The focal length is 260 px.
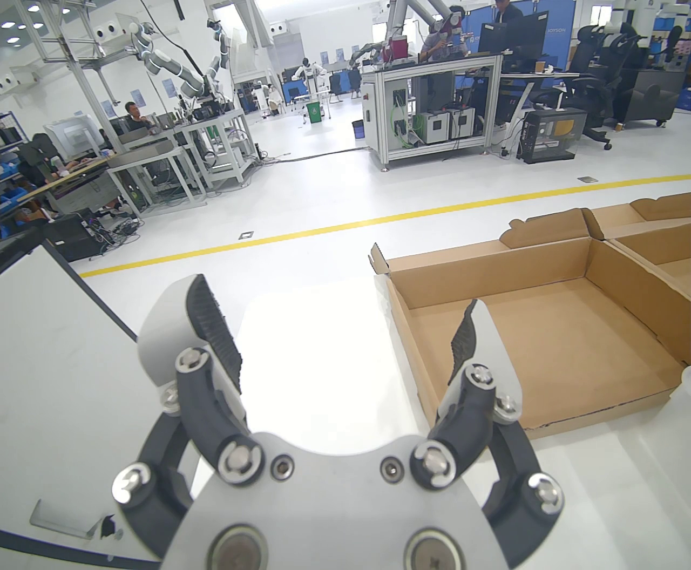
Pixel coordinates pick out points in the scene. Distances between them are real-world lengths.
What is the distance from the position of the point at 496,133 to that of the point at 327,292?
10.904 ft

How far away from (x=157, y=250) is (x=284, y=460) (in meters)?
2.93

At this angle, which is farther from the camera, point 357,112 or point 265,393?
point 357,112

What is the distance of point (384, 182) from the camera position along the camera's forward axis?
2.63 metres

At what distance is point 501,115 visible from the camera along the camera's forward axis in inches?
104.20

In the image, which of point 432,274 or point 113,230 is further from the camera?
point 113,230

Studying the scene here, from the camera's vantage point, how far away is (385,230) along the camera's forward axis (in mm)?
1951

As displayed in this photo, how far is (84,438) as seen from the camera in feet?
1.24

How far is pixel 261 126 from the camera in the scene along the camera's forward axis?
5703 millimetres

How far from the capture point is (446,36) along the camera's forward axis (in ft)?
8.16

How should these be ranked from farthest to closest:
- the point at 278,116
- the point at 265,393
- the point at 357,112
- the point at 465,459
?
the point at 278,116 > the point at 357,112 > the point at 265,393 > the point at 465,459

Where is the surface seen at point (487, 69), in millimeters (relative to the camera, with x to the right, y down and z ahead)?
(1495, -2176, 2411)

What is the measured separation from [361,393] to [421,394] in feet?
0.27

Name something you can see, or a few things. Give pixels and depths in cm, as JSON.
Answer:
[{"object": "blue wall panel", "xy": [556, 32], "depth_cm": 347.4}, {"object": "green bin", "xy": [314, 113], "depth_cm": 565.4}]

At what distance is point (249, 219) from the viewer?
2545mm

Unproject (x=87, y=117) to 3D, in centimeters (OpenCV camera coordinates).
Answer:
(-308.1, -210.9, 289.8)

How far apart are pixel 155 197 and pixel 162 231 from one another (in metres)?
1.27

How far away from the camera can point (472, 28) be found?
2781 mm
